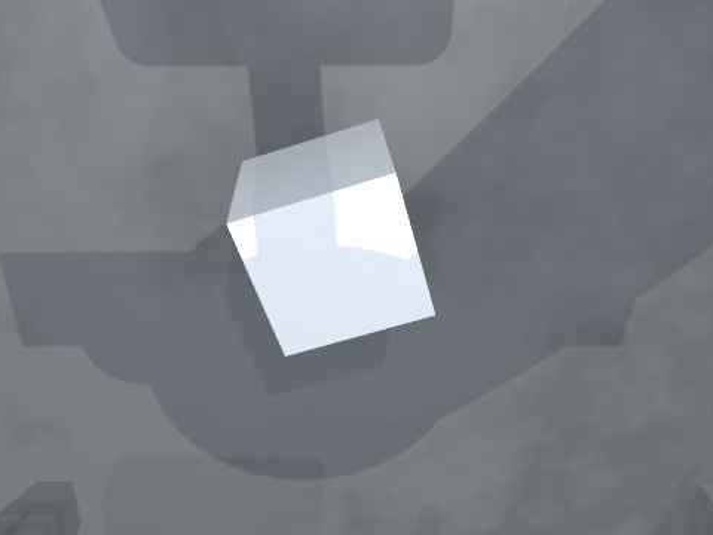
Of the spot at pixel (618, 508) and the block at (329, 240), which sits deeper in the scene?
the spot at pixel (618, 508)
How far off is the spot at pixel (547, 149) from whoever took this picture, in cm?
16.3 cm
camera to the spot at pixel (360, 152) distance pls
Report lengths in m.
0.140 m
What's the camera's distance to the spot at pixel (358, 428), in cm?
20.6 cm
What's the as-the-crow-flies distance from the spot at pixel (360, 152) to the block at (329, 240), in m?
0.022 m
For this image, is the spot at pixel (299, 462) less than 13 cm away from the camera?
no
